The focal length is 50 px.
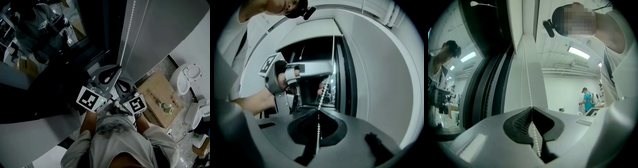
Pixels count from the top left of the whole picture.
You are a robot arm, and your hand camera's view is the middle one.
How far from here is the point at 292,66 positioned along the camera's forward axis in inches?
4.29

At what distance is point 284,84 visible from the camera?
113mm

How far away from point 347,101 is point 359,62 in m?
0.21

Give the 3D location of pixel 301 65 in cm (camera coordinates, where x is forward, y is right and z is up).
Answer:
(10.7, -4.2, 4.5)

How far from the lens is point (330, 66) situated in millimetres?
117

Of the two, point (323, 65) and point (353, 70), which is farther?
point (353, 70)

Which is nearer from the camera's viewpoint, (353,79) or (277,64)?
(277,64)

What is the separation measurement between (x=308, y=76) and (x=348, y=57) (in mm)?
291

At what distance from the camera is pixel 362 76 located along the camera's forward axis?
17.6cm

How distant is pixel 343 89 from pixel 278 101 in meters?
0.29

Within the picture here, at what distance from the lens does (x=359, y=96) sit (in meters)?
0.19

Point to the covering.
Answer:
(309, 29)

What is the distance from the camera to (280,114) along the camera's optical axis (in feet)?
0.34

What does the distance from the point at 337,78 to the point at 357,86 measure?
0.15 m

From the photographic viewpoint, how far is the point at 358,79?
0.21 meters

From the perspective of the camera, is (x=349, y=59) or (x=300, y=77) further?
(x=349, y=59)

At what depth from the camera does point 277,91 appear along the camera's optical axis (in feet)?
0.33

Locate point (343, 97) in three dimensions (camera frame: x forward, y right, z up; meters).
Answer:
(0.256, 0.137, -0.073)
